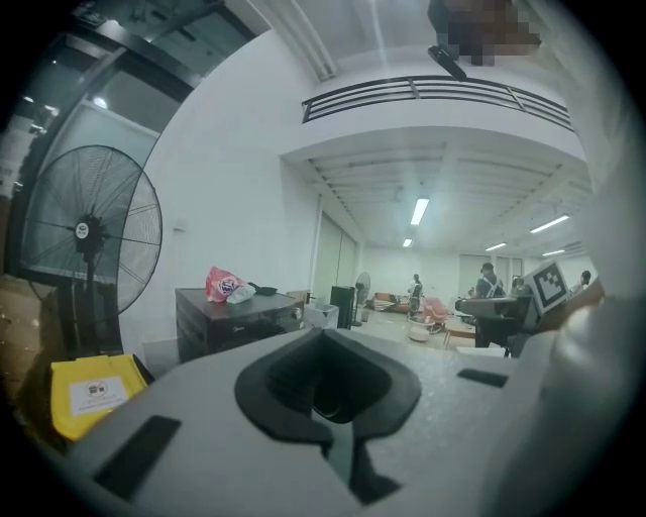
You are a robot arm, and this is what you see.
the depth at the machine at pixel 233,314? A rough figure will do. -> 0.5 metres
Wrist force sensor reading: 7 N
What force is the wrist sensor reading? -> 7 N
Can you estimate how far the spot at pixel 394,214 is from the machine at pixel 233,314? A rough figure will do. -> 4.0 metres
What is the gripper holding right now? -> Nothing that can be seen.
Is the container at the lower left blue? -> No, it's yellow.
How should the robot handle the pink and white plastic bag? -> Pinch a fold of the bag gently and lift it slowly so it doesn't tear.
